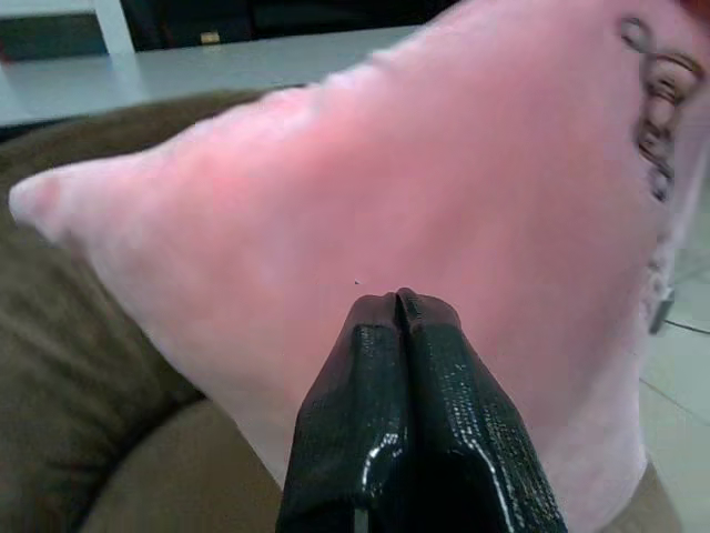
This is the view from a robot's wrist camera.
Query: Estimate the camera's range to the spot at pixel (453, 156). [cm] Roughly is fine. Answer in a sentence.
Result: The distance between the lens and the spot at pixel (453, 156) is 16 cm.
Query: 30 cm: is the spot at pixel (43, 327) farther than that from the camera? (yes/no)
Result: yes
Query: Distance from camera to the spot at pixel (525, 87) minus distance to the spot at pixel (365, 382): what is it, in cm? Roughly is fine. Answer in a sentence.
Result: The additional distance from the camera to the spot at pixel (525, 87), beyond the spot at pixel (365, 382), is 10 cm.
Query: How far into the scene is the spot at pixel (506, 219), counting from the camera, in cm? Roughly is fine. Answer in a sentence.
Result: Along the camera's viewing axis, the spot at pixel (506, 219) is 16 cm out.
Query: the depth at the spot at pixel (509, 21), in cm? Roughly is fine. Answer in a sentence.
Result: From the viewpoint of this photo, the spot at pixel (509, 21) is 16 cm away.
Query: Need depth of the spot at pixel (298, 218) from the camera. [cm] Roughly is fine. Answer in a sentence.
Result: From the look of it, the spot at pixel (298, 218) is 16 cm from the camera.
